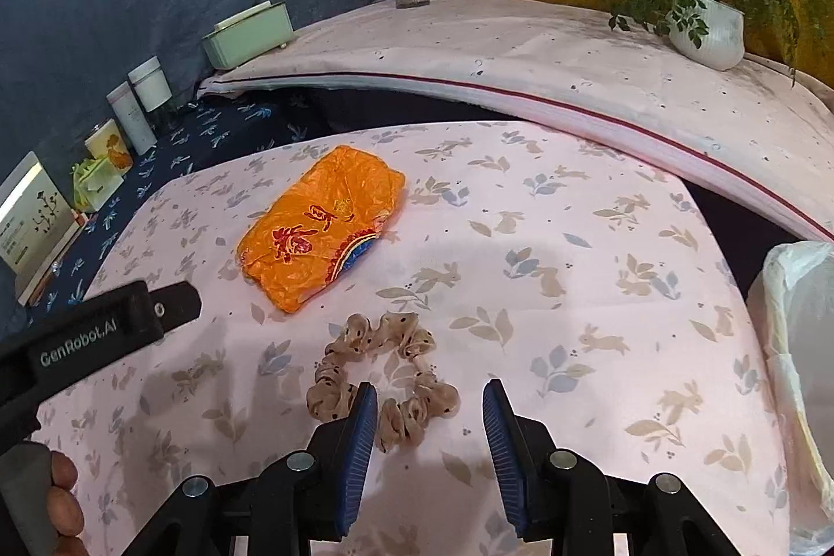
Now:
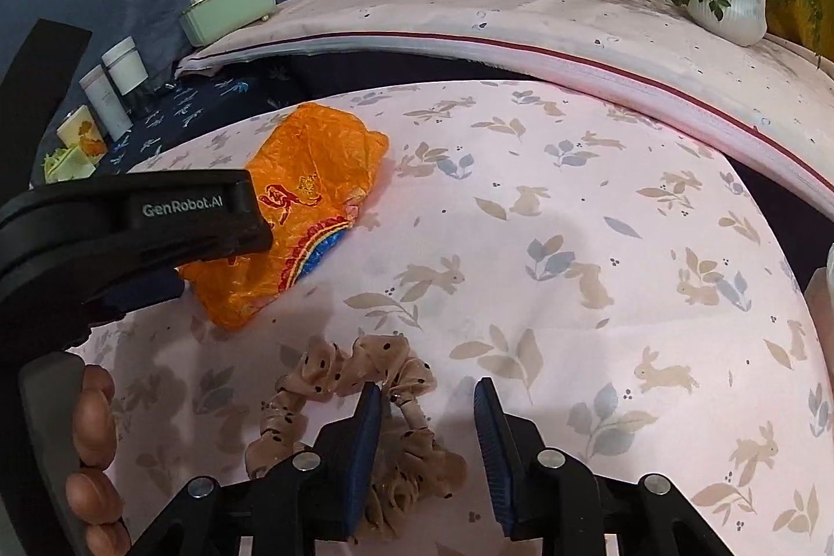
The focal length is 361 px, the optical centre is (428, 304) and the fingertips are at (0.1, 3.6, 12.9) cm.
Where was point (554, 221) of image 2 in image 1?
[526, 237]
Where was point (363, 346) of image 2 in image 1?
[387, 320]
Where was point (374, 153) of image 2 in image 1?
[395, 186]
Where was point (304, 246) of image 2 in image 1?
[344, 249]
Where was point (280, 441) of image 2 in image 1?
[331, 385]
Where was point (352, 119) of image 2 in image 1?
[379, 160]
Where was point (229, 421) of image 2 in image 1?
[289, 377]
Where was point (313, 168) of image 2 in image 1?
[347, 194]
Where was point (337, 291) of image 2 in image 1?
[370, 286]
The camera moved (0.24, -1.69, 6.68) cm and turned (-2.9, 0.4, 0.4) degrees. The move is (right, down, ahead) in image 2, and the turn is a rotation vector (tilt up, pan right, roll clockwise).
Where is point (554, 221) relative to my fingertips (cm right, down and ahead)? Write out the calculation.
Match in image 1: (526, 237)
Lens distortion: too large to triangulate
Depth ≈ 16.3 cm
Right of the camera ≈ 6.1 cm
Down from the camera ≈ -4.0 cm
Offset = (right, down, depth) - fingertips = (6.1, -4.0, 16.3) - (0.1, 3.6, 12.9) = (6.0, -7.6, 3.4) cm
Between the fingers? no
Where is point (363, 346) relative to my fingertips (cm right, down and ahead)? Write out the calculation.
Match in image 1: (387, 320)
Lens distortion: small
Corrected for the turn = (387, 320) rotated by (2.9, -0.4, -0.4) degrees = (385, 302)
Parallax in y = 302 - 346 = -44 px
Pixels from centre = 302 - 304 = -2 px
Depth = (focal length × move down - pixels from centre × move ahead) / parallax = (361 × (-1.69) - (-2) × 6.68) / (-44) = (-610.09 - (-13.36)) / (-44) = -596.73 / (-44) = 13.6 cm
Right of the camera = (x - centre x) × depth / focal length = (363 - 428) × 13.6 / 361 = -2.4 cm
Down from the camera = (y - centre y) × depth / focal length = (346 - 304) × 13.6 / 361 = 1.6 cm
Offset = (right, down, depth) - fingertips = (-2.4, 1.6, 13.6) - (0.1, 3.6, 12.9) = (-2.5, -2.0, 0.7) cm
Between the fingers? maybe
